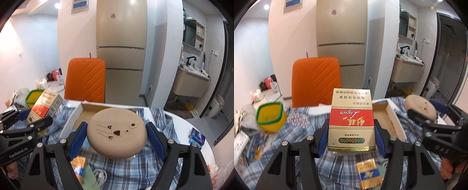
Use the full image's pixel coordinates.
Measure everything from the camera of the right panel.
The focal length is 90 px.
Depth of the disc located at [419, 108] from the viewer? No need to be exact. 13 centimeters
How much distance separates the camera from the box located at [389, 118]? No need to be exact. 35 centimeters
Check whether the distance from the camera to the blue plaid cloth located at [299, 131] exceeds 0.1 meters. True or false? true
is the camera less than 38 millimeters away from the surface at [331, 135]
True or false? false
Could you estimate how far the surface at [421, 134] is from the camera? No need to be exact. 25 centimeters
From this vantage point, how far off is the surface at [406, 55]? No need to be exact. 144 centimeters
